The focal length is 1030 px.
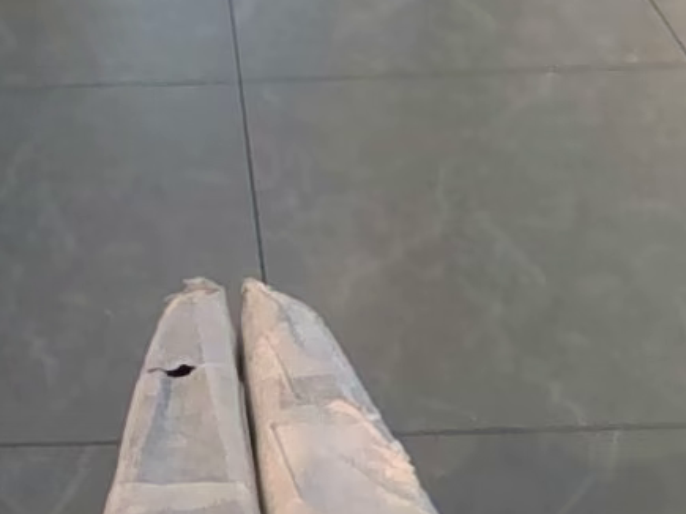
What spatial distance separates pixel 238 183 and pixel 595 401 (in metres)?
0.481

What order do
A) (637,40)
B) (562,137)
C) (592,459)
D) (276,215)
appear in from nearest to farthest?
(592,459) → (276,215) → (562,137) → (637,40)

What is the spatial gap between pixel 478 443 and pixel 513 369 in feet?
0.349

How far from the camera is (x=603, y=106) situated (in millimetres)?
1442

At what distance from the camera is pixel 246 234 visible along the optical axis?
1192mm

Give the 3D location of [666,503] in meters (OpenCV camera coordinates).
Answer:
(0.280, 0.221, 0.964)

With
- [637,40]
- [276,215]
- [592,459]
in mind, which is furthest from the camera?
[637,40]

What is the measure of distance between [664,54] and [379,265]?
61.0 cm

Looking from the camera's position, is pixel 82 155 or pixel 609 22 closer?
pixel 82 155

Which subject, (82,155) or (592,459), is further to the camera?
(82,155)

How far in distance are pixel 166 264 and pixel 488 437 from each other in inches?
15.46

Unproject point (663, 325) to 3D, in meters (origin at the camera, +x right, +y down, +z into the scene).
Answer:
(0.320, 0.075, 1.139)

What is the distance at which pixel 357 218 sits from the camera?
48.34 inches

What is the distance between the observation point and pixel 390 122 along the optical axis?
1.384 m

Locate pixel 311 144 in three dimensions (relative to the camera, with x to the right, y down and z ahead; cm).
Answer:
(-4.5, -13.8, 133.0)

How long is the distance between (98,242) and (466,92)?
0.553m

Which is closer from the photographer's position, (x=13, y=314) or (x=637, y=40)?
(x=13, y=314)

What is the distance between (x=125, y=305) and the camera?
3.568 feet

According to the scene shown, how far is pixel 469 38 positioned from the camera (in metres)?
1.547

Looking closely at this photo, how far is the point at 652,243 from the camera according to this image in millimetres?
1241

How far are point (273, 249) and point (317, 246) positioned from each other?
4.9 centimetres

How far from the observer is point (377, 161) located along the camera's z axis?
131.6 cm

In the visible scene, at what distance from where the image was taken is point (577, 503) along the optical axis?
953 millimetres
